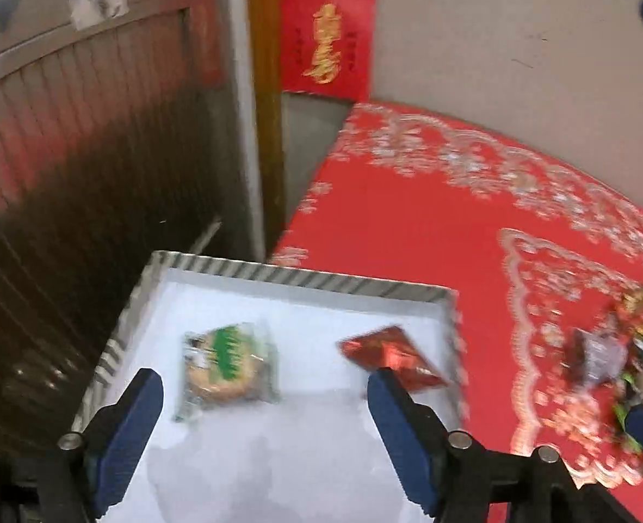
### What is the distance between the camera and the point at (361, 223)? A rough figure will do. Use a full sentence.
The point at (361, 223) appears at a camera distance of 13 inches.

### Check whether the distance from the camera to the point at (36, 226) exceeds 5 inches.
yes

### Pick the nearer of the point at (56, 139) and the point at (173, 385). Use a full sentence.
The point at (56, 139) and the point at (173, 385) differ in depth, and the closer of them is the point at (173, 385).

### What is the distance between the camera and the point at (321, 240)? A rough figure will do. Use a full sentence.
Relative to the camera, the point at (321, 240) sits at a depth of 12 inches.

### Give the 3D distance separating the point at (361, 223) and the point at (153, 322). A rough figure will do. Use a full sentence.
Taking depth into account, the point at (361, 223) and the point at (153, 322) are 8 inches apart.

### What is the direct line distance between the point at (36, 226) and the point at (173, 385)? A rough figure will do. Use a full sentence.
The distance separating the point at (36, 226) and the point at (173, 385) is roughly 8 inches.

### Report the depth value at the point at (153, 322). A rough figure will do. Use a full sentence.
In this image, the depth of the point at (153, 322) is roughly 9 inches.

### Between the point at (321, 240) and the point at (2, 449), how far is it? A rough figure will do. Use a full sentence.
Between the point at (2, 449) and the point at (321, 240), the distance is 16 inches.

